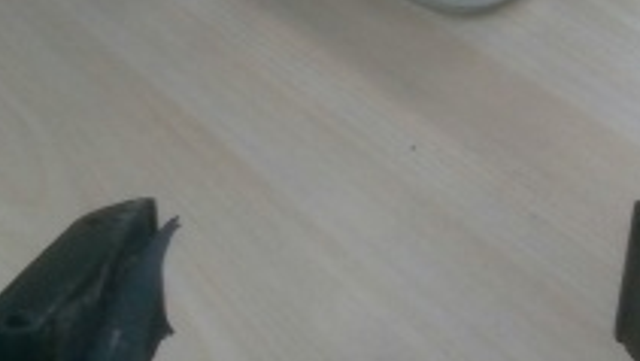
What's the camera's distance to the point at column 635, row 34 (centimeters)? Digits only. 21.0
Does the point at column 580, row 68 appear closer to the camera than the point at column 62, row 332 in this picture? True or false? False
How far from the camera would you say the point at column 68, row 201 is (centimeters)? Digits only. 17.7
For the point at column 186, row 295 and the point at column 222, row 7, whose distance to the camera is larger? point at column 222, row 7
For the log: distance between the point at column 68, row 201 and the point at column 186, row 295 (centimeters)? Digits only. 4.5
